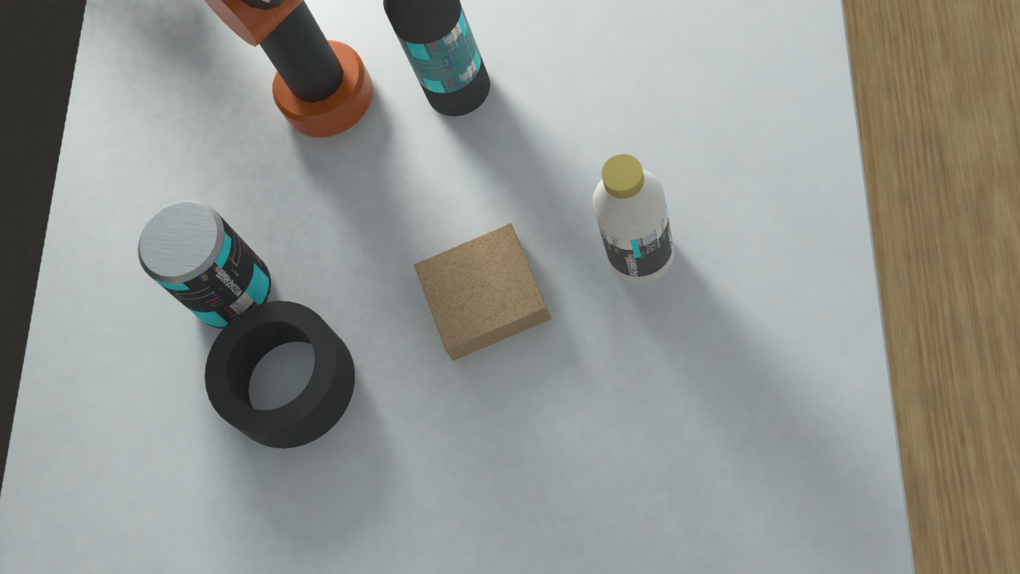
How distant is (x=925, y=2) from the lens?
2025mm

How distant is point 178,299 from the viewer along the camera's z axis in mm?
996

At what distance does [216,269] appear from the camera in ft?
3.166

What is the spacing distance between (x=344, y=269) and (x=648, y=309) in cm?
26.8

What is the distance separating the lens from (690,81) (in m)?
1.058

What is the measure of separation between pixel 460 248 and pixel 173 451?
0.297 metres

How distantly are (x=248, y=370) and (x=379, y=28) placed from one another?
1.163 feet

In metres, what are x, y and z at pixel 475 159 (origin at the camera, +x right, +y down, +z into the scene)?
(-0.031, -0.113, 1.070)

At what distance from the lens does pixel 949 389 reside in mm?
1766

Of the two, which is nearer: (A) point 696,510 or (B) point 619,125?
(A) point 696,510

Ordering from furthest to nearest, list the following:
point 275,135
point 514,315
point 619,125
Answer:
point 275,135, point 619,125, point 514,315

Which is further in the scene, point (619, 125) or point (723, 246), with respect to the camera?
point (619, 125)

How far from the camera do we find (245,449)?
100.4 centimetres

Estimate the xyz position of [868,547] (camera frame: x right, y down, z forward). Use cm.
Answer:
(26.1, 19.0, 87.7)

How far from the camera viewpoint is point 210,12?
3.926 ft

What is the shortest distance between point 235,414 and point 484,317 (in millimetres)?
214

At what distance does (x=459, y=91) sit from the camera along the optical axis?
105.8cm
